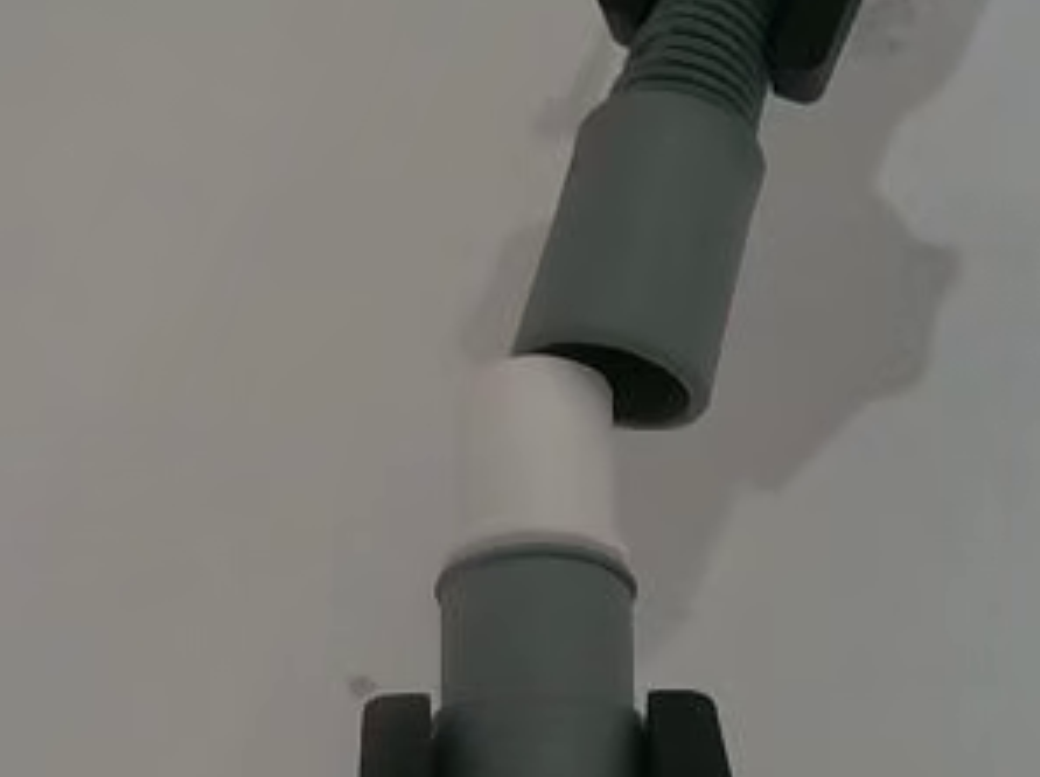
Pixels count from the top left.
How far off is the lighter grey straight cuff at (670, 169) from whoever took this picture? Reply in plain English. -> From the lens, the lighter grey straight cuff at (670, 169) is about 177 millimeters away.
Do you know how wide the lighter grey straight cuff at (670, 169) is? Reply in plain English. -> A gripper closing on the lighter grey straight cuff at (670, 169) needs an opening of about 25 millimeters.
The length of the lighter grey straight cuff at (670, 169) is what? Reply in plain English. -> The span of the lighter grey straight cuff at (670, 169) along its longest direction is 40 millimeters.
